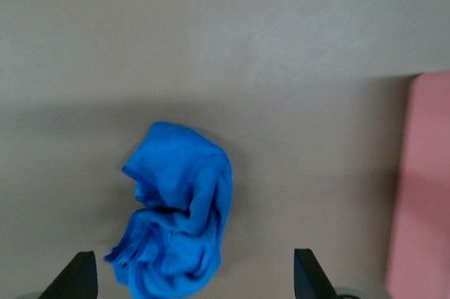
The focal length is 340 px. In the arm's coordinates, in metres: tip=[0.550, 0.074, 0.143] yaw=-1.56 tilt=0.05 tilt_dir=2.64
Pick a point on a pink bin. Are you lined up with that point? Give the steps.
Pink bin: at (439, 270)
Where the gripper would land: (205, 190)
Gap right in the picture: about 0.174 m
Gap up in the picture: about -0.059 m
Picture right, in the arm's axes = (cos(yaw), sin(yaw)) = (cos(-1.56), sin(-1.56)) = (0.011, -1.000)
Picture up, in the arm's axes = (-sin(yaw), cos(yaw)) = (1.000, 0.011)
Move = gap right * picture right + gap up * picture up = 0.174 * (0.011, -1.000) + (-0.059) * (1.000, 0.011) = (-0.057, -0.175) m
Goal = tip + move = (0.550, 0.074) + (-0.057, -0.175) = (0.493, -0.101) m
Distance to move = sqrt((-0.057)^2 + (-0.175)^2) = 0.184 m
Lined up (within 0.02 m)? 0.184 >= 0.02, so no
